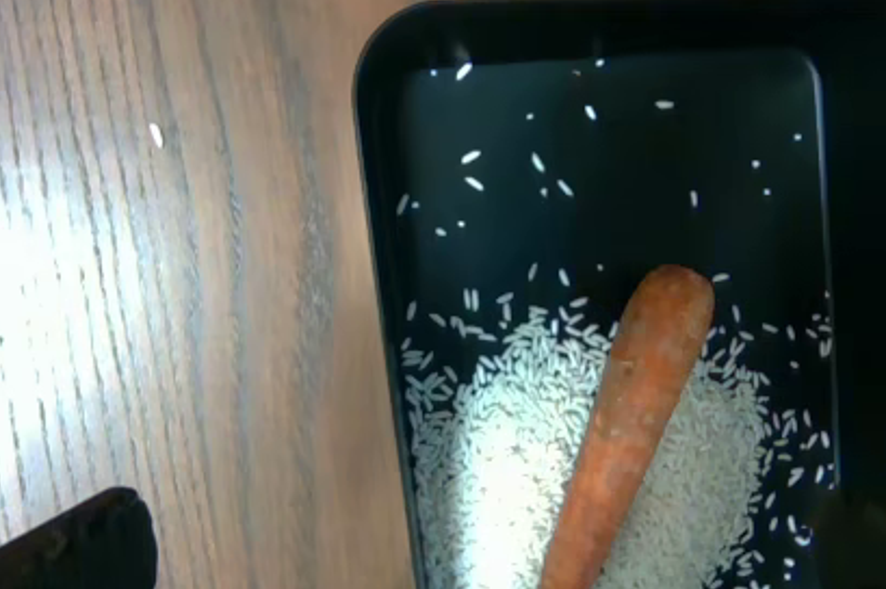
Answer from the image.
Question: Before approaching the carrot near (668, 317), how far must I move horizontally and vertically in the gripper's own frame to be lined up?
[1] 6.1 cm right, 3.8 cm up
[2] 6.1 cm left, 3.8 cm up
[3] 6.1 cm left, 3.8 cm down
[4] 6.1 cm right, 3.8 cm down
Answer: [4] 6.1 cm right, 3.8 cm down

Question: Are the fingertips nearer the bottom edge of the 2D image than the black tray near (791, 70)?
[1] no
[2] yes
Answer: [2] yes

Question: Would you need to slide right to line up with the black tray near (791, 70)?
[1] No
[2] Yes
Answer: [2] Yes

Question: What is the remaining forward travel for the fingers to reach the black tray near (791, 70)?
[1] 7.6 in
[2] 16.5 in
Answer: [1] 7.6 in

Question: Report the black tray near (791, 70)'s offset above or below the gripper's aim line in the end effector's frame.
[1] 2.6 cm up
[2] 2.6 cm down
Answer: [1] 2.6 cm up

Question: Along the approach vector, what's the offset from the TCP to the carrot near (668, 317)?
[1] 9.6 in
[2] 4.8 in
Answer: [2] 4.8 in

